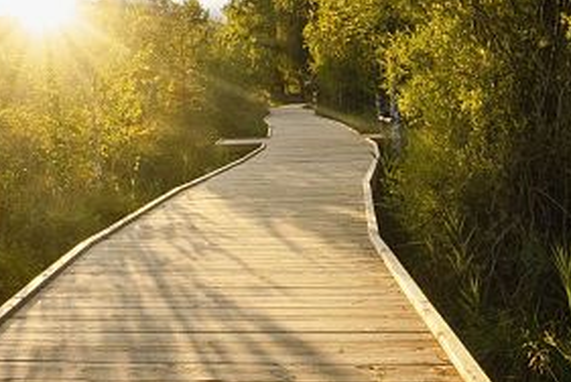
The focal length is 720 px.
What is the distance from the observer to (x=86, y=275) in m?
6.99

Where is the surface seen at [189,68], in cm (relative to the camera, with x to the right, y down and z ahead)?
(-398, -513, 2953)

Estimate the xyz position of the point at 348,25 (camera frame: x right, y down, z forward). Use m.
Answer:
(1.20, -3.24, 14.20)

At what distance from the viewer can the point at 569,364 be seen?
7254 millimetres

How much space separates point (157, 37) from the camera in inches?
991

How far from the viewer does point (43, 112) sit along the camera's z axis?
15600 millimetres

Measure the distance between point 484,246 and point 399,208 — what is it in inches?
121

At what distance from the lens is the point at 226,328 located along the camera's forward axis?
5.42m

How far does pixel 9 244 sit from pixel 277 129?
2045 centimetres

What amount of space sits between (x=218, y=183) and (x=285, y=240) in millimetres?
5279

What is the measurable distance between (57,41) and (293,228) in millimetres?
9017

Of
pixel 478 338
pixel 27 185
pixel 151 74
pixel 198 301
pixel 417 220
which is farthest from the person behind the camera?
pixel 151 74

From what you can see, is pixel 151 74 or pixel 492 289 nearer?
pixel 492 289

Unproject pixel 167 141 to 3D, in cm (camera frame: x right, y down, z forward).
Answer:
(-360, -152, 2165)

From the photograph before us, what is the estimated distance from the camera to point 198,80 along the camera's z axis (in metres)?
34.5

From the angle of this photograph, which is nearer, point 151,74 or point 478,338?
point 478,338

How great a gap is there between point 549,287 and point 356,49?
16.0 meters

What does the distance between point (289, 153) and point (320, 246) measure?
1103 centimetres

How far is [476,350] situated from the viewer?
23.6ft

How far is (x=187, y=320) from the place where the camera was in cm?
560

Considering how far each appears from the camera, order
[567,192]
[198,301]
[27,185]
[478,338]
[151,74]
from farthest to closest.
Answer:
[151,74], [27,185], [567,192], [478,338], [198,301]

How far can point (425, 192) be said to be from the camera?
10.3 m

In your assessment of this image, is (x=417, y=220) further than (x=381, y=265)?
Yes
